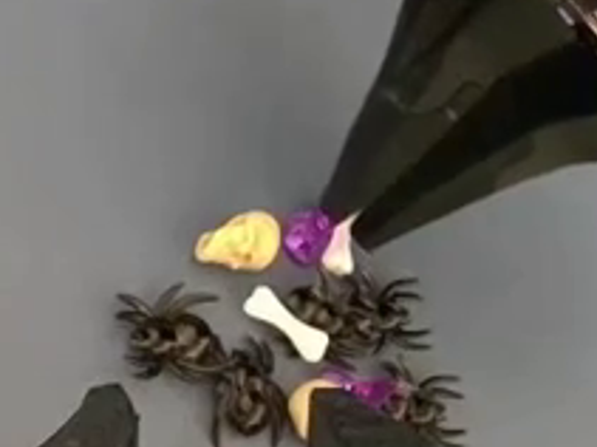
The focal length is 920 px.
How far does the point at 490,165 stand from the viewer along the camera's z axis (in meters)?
0.251

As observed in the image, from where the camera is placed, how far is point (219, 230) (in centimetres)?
24.4

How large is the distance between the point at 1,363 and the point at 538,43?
0.145 meters

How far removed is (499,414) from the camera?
0.943 ft

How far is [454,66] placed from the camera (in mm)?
237

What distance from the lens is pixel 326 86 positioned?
0.994ft

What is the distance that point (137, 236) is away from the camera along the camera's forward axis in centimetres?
23.8

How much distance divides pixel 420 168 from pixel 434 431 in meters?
0.074

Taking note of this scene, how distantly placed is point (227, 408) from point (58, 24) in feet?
0.379

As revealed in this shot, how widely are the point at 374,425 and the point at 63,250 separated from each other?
14.5 cm

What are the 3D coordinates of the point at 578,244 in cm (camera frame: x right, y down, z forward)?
(9.4, 0.8, 34.4)

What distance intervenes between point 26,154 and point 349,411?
0.154 m

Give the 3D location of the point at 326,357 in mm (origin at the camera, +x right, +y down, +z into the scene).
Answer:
(7, 37, 257)

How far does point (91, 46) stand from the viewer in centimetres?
25.5

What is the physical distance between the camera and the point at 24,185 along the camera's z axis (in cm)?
22.4

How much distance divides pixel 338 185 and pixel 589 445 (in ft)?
0.400

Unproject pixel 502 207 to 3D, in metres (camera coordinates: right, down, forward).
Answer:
(0.066, -0.005, 0.327)

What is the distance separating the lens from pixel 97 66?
0.831 feet
